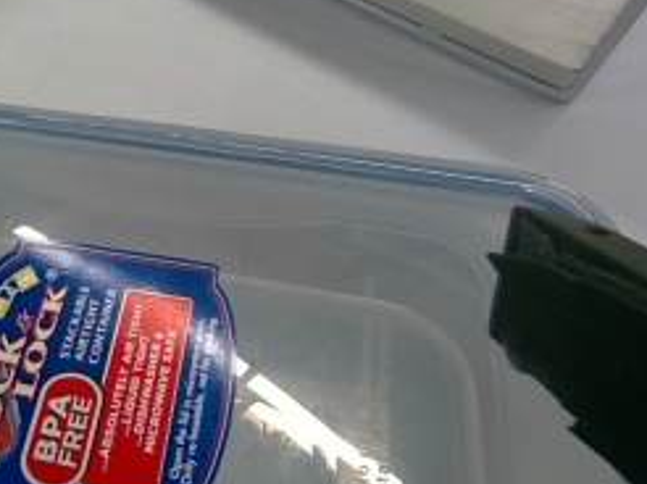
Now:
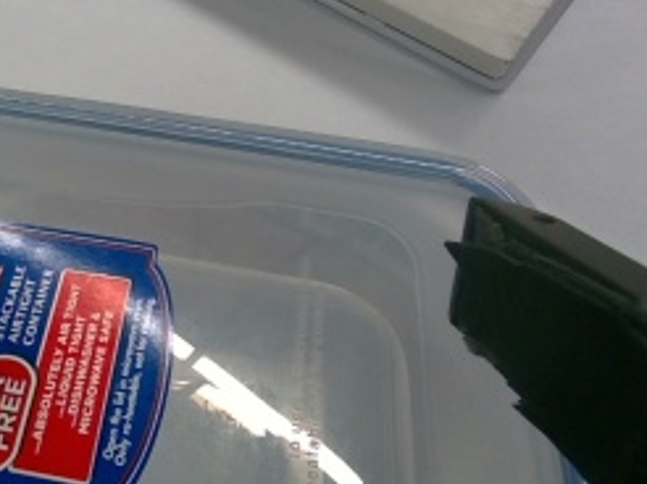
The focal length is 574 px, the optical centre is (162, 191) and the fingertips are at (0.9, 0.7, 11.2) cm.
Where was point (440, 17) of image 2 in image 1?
[500, 26]
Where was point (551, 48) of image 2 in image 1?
[623, 53]
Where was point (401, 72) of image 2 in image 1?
[459, 84]
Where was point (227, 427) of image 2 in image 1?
[290, 449]
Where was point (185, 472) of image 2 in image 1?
out of view
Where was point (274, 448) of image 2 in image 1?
[342, 472]
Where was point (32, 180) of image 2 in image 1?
[88, 199]
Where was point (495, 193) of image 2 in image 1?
[568, 209]
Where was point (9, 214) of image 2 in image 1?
[72, 235]
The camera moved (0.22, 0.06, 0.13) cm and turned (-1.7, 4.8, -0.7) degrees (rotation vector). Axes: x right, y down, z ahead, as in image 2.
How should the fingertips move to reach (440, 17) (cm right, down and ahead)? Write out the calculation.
In image 1: (500, 26)
Lens distortion: small
Without the rotation = (500, 26) rotated by (1.7, -4.8, 0.7) degrees = (443, 19)
Disparity in x = 443 - 440 = 3 px, too small to triangulate
Depth by eye ≈ 24.1 cm
Right of the camera ≈ 11.8 cm
Down from the camera ≈ -7.4 cm
Offset = (right, down, depth) - fingertips = (11.8, -7.4, 24.1) - (0.9, 0.7, 11.2) = (10.9, -8.1, 12.9) cm
Would closing now pinch that exact spot? no
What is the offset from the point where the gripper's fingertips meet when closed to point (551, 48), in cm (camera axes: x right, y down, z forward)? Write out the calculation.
In image 1: (623, 53)
Lens distortion: small
Without the rotation = (623, 53) rotated by (1.7, -4.8, 0.7) degrees = (553, 49)
Disparity in x = 553 - 551 = 2 px, too small to triangulate
Depth by eye ≈ 25.0 cm
Right of the camera ≈ 17.1 cm
Down from the camera ≈ -6.3 cm
Offset = (right, down, depth) - fingertips = (17.1, -6.3, 25.0) - (0.9, 0.7, 11.2) = (16.2, -7.0, 13.8) cm
Would closing now pinch that exact spot? no
